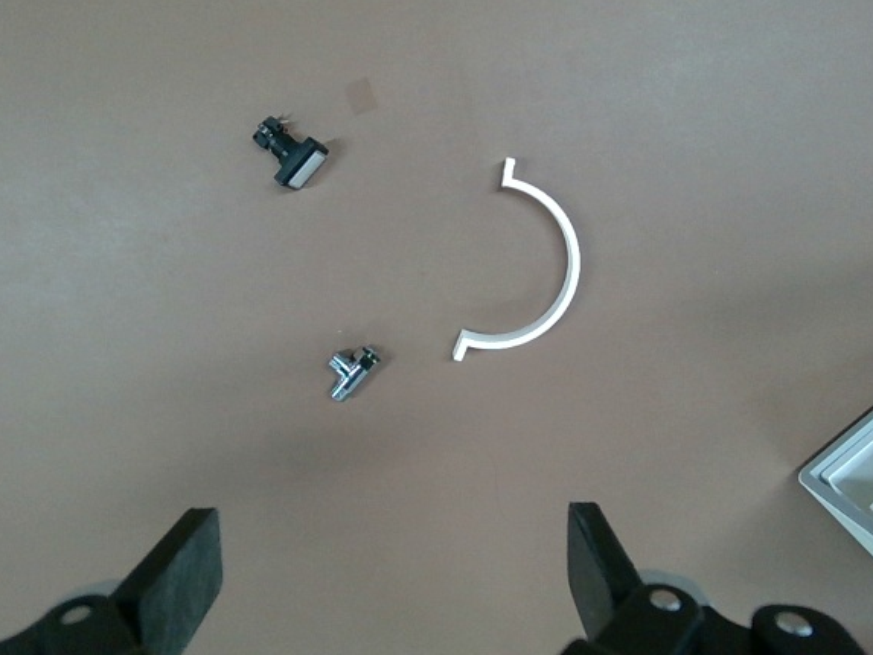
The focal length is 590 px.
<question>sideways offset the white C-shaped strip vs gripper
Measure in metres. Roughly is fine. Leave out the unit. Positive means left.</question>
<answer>-0.07</answer>
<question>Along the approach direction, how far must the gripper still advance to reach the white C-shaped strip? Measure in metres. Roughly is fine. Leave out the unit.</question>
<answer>0.40</answer>
